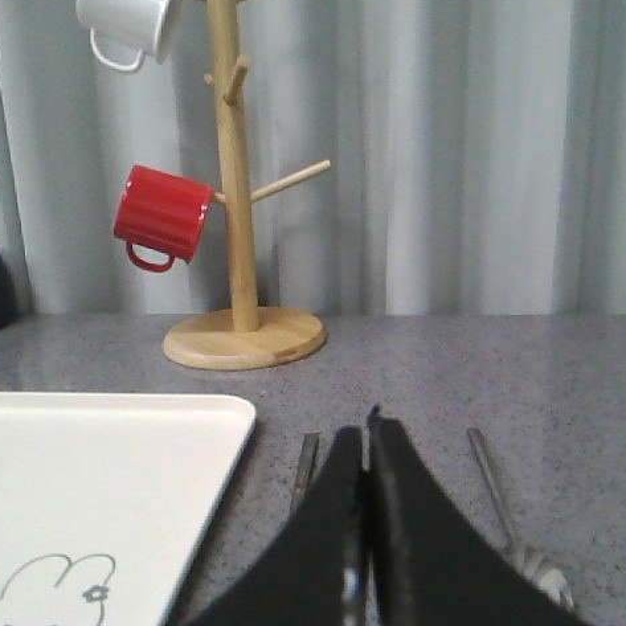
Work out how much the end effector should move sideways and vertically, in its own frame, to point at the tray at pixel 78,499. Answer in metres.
left 0.161 metres and down 0.167 metres

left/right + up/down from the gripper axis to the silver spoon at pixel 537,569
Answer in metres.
right 0.078 metres and down 0.153 metres

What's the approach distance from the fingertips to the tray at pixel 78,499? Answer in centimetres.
approximately 20.5 centimetres

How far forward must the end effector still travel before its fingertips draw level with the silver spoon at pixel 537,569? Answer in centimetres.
approximately 14.0 centimetres

